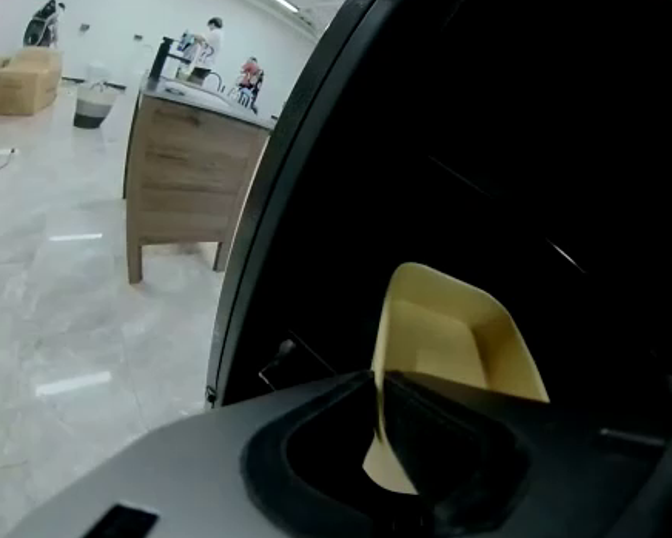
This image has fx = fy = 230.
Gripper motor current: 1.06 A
Q: What's the depth to the surface at (x=282, y=164)?
A: Approx. 12.2 cm
Q: The surface at (x=273, y=174) and the surface at (x=406, y=285): which of them is farther from the lens?
A: The surface at (x=406, y=285)
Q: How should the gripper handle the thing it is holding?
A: Hold it by its thin wall with a gentle but steady grip, and keep it level so it doesn't bump the edges of the opening.
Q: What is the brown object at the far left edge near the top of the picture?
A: A cardboard box
Q: distance from camera to the container at (x=460, y=338)?
A: Approx. 16.8 cm
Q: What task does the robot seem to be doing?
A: It seems to be putting something into a dark, open compartment or taking it out.
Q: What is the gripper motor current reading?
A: 1.06 A
